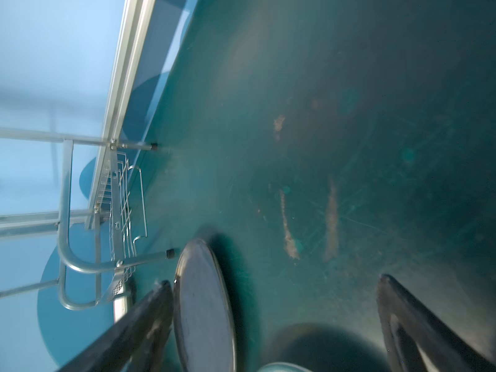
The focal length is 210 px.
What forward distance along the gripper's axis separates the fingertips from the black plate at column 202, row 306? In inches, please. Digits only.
4.2
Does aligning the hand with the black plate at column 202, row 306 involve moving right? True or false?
false
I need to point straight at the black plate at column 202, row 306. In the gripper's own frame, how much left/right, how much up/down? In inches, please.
3.4 to the left, 7.2 down
